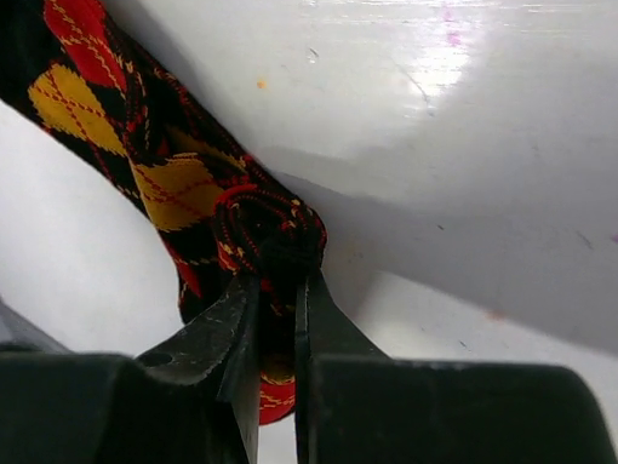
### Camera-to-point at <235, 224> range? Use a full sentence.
The z-distance from the camera to the point at <235, 224> is 141 mm.

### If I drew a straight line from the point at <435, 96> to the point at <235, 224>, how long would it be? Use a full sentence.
In the real scene, the point at <435, 96> and the point at <235, 224> are separated by 68 mm, point to point.

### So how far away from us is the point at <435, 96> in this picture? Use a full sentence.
The point at <435, 96> has a depth from the camera of 106 mm.

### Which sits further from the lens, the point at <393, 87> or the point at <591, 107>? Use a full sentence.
Between the point at <591, 107> and the point at <393, 87>, the more distant from the lens is the point at <393, 87>.

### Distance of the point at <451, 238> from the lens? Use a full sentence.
The z-distance from the camera to the point at <451, 238> is 127 mm.

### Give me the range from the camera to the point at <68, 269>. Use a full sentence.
The camera is separated from the point at <68, 269> by 349 mm.

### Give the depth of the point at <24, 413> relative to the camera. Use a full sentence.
Measured from the camera, the point at <24, 413> is 32 mm away.

